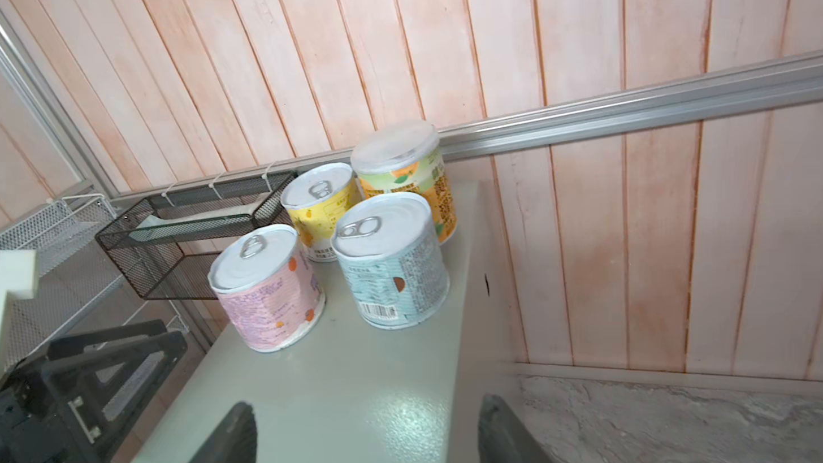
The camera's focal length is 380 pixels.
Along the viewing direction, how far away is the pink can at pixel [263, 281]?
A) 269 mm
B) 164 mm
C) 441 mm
A

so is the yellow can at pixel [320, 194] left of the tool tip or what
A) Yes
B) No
A

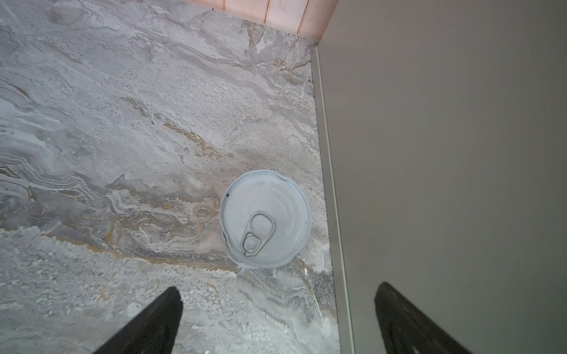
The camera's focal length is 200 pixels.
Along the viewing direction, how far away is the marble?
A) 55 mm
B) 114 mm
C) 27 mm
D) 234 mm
D

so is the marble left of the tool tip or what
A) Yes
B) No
A

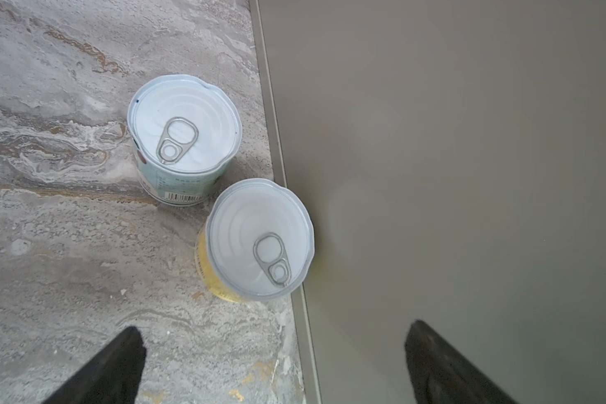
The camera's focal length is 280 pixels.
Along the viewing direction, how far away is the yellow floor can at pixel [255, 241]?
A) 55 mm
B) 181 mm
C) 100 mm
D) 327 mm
B

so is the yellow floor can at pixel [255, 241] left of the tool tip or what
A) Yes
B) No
A

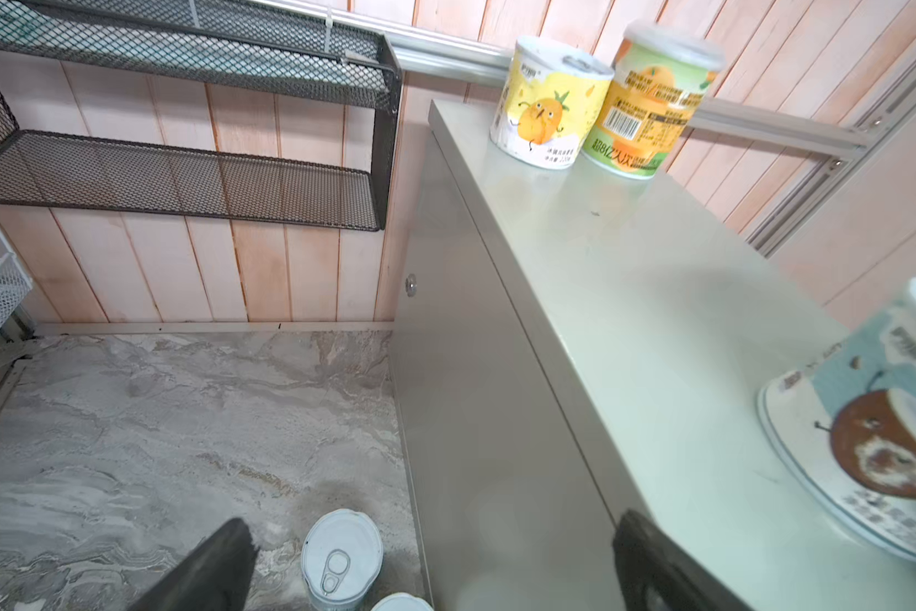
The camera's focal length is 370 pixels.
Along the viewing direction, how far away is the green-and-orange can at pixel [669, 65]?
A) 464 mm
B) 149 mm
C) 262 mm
C

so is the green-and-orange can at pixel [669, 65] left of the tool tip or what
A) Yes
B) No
B

